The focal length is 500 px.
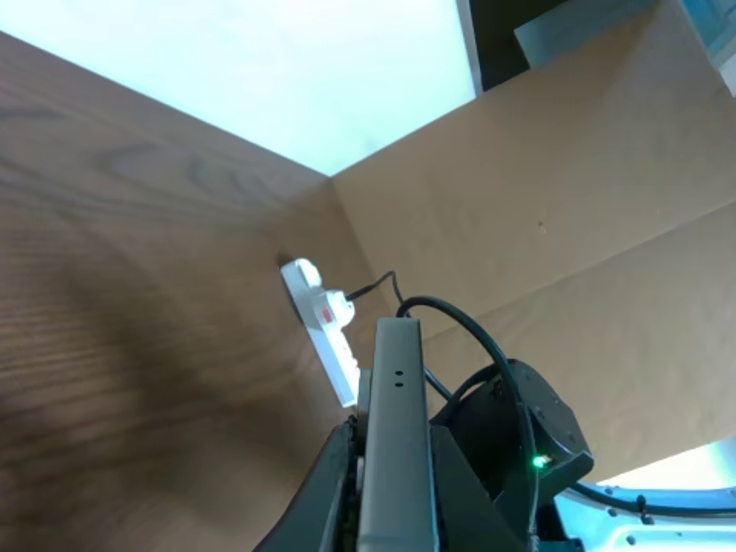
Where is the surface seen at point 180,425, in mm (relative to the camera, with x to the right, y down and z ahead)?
(-142, 114, 389)

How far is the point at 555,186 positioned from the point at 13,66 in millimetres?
853

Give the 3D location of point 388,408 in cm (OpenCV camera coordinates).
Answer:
(0.4, 2.3, 8.7)

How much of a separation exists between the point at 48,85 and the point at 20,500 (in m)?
0.324

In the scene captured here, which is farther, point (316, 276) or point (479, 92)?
point (479, 92)

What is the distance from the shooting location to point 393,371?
0.319 ft

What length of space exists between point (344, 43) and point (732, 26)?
8.262ft

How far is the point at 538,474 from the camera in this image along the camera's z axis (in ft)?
0.771

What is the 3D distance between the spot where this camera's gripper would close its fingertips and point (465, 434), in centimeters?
16.5

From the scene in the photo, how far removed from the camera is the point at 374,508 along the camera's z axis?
6.9cm

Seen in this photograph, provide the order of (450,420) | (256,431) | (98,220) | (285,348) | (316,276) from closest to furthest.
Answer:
(450,420)
(98,220)
(256,431)
(285,348)
(316,276)

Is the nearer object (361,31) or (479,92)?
(361,31)

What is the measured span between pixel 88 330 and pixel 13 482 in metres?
0.110

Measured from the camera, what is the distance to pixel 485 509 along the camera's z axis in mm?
62

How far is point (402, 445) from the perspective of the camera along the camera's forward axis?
0.261ft

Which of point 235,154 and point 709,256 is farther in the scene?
point 709,256

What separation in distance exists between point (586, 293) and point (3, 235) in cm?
90.8

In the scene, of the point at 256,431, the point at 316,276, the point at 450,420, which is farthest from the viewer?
the point at 316,276

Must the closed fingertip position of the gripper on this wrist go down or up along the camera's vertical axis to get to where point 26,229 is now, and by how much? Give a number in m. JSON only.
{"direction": "up", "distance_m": 0.065}

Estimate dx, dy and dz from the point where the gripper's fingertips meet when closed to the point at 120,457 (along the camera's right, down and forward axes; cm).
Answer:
(-16.5, 8.3, 23.6)

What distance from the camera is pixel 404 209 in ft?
3.462

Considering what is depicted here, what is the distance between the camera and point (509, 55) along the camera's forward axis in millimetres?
1005

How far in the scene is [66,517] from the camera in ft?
0.932

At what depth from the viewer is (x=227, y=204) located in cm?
62.1

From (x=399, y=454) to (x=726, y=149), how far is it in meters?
1.055

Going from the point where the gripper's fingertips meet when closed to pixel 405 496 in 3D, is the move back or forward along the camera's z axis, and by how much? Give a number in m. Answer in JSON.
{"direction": "back", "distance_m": 0.025}

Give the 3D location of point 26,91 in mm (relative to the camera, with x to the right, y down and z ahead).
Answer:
(-261, -142, 401)
